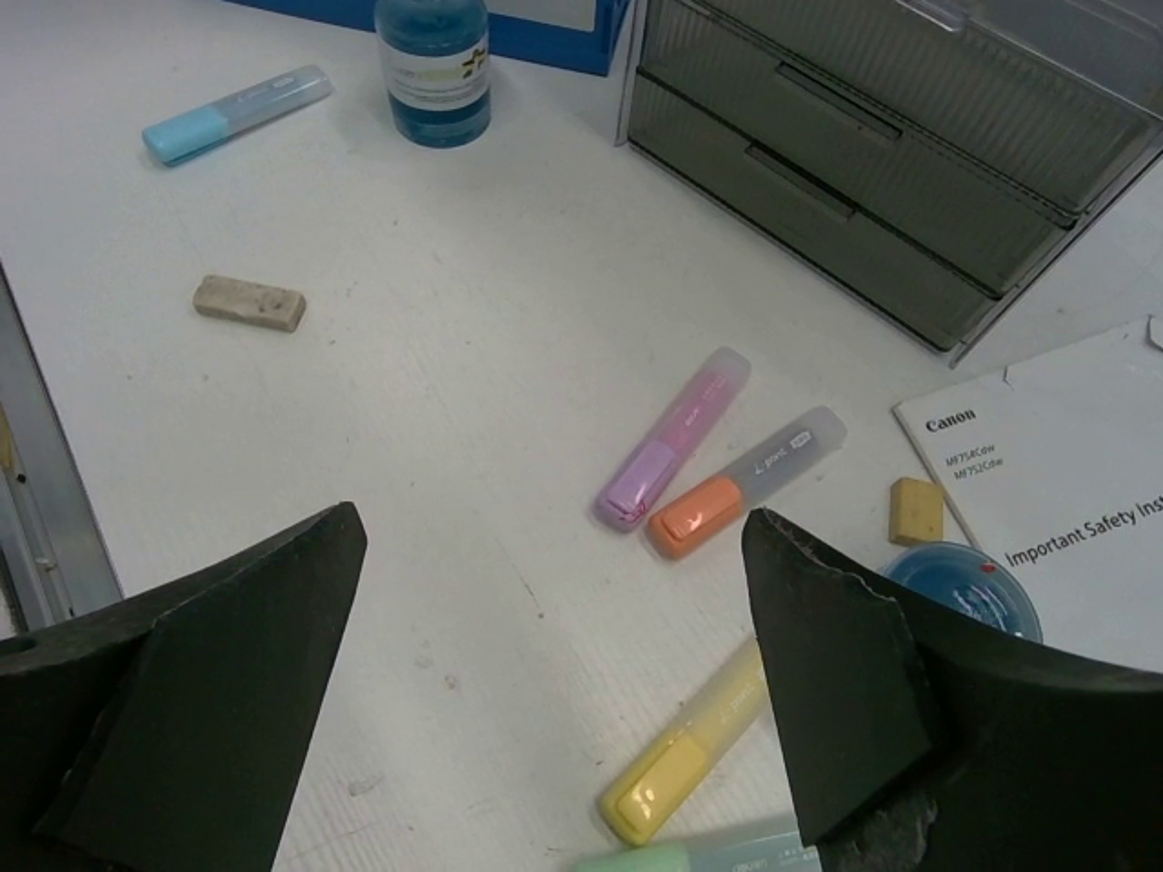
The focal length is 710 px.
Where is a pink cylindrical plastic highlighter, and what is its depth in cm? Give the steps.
Pixel: (696, 409)
Edges: (655, 425), (691, 452)
Size in pixels = √((691 − 655)² + (452 − 425)²) = 45 px
Physical size ≈ 2.3 cm
Distance = focal length × physical size ÷ size in pixels = 710 × 2.3 ÷ 45 = 36.3 cm
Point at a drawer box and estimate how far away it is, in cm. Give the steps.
Pixel: (813, 218)
Edges: (634, 103), (973, 326)
Size in pixels = √((973 − 634)² + (326 − 103)²) = 406 px
Physical size ≈ 23.5 cm
Distance = focal length × physical size ÷ size in pixels = 710 × 23.5 ÷ 406 = 41.1 cm
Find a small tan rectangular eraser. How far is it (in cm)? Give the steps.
Pixel: (268, 307)
Edges: (195, 292), (303, 313)
Size in pixels = √((303 − 195)² + (313 − 292)²) = 110 px
Physical size ≈ 5.9 cm
Distance = focal length × physical size ÷ size in pixels = 710 × 5.9 ÷ 110 = 38.1 cm
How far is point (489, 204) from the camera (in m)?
0.434
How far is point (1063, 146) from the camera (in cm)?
29.1
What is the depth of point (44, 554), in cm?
32.0
